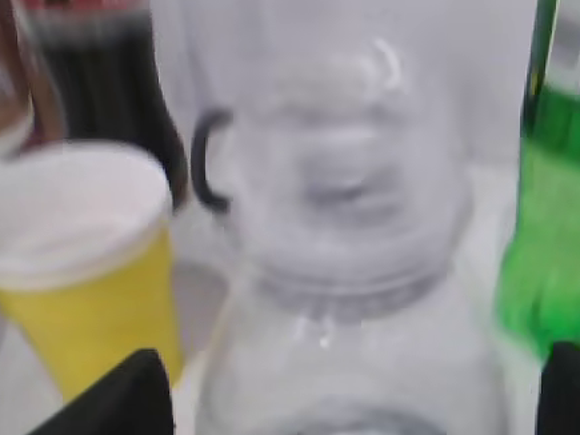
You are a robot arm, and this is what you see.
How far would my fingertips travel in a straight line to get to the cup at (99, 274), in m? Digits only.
0.101
